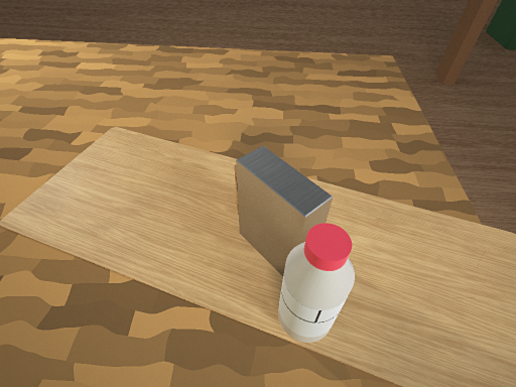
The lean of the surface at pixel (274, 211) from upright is 0°.
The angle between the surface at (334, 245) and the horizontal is 0°.
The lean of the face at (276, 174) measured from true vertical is 90°.
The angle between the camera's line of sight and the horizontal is 47°.
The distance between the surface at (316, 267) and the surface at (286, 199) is 6 centimetres.
